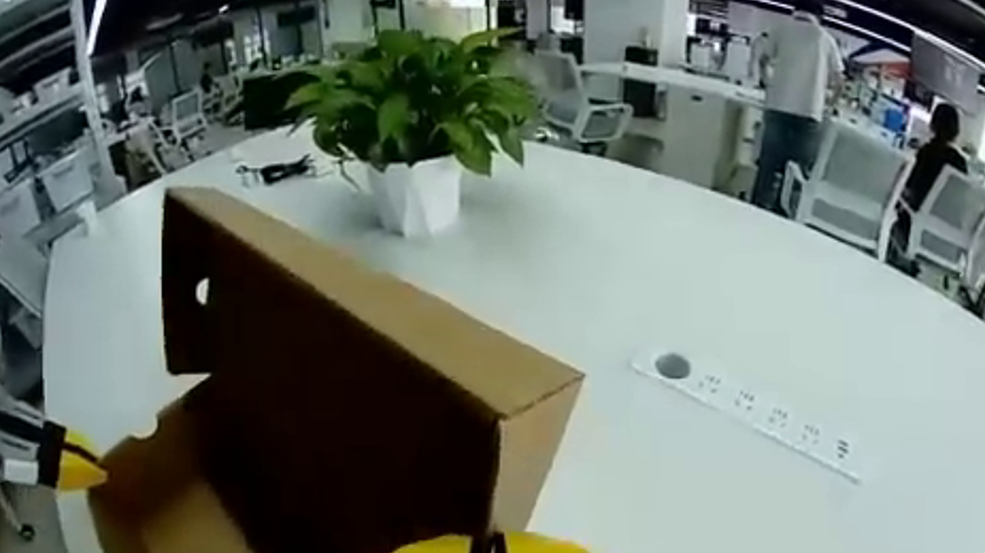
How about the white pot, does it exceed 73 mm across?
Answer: Yes
